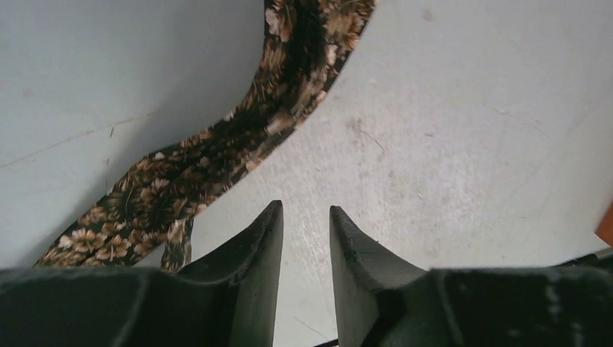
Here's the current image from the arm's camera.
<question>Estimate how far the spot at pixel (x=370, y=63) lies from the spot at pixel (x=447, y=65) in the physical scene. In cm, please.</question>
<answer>5.0 cm</answer>
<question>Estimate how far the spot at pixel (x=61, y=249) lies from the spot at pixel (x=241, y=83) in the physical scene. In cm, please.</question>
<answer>15.8 cm</answer>
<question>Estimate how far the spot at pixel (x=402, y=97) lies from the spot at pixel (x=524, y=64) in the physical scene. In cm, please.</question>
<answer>8.4 cm</answer>
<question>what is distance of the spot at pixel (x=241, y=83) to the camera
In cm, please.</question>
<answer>16.4 cm</answer>
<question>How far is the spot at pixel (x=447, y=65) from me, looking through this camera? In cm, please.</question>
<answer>18.5 cm</answer>
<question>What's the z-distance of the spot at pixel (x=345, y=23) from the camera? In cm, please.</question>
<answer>14.9 cm</answer>
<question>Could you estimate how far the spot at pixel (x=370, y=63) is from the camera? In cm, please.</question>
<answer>17.4 cm</answer>
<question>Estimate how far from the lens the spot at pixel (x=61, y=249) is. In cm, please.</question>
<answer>19.6 cm</answer>
